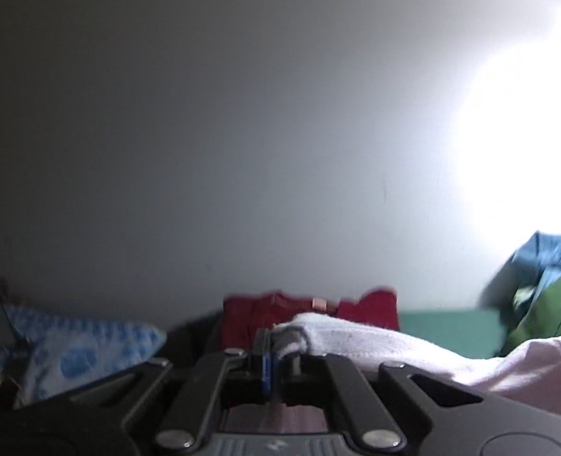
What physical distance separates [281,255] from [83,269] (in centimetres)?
41.2

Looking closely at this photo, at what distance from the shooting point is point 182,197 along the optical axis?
57.9 centimetres

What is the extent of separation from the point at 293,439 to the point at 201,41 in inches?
21.28

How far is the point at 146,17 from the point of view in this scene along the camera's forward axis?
45.6 cm

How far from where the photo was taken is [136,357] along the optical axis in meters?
0.54

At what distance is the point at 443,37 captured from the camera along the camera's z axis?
44.0cm

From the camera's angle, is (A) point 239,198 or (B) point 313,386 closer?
(B) point 313,386

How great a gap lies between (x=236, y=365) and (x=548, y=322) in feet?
1.70

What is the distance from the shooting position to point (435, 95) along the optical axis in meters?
0.48

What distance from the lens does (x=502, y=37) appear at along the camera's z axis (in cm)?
42.3

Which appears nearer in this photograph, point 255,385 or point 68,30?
point 255,385

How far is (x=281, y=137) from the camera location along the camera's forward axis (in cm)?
52.9

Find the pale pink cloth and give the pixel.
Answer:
[505,362]

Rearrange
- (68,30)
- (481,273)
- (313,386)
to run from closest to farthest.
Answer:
(313,386), (68,30), (481,273)

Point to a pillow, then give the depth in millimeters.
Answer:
(80, 353), 523 millimeters

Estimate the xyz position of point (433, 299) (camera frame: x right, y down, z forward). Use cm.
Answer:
(28.7, 13.0, 61.2)

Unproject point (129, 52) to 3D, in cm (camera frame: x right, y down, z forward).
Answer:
(-24.1, -28.6, 48.2)

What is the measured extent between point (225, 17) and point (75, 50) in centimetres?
26.8

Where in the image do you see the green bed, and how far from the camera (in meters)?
(439, 324), 0.570 meters

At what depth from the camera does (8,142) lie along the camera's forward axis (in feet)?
1.82
